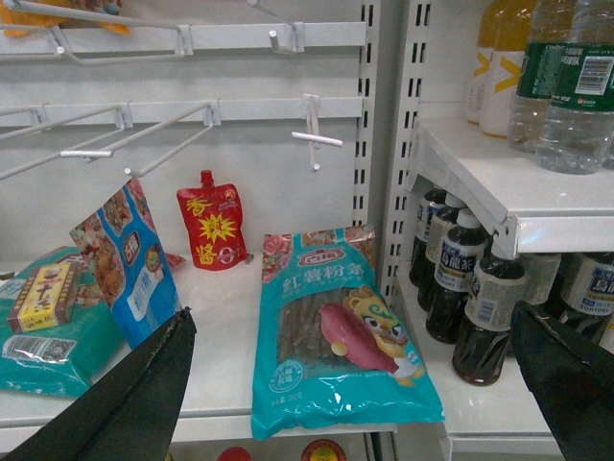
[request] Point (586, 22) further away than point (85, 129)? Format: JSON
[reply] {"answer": false}
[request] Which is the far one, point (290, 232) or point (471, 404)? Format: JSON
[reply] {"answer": "point (290, 232)"}
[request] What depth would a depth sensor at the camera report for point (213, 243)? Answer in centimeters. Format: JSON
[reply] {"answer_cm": 65.3}
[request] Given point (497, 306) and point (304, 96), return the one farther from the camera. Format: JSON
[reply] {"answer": "point (304, 96)"}
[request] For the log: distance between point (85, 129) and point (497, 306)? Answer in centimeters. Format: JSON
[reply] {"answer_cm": 64.2}
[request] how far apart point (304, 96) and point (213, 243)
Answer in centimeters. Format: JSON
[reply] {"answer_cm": 28.2}
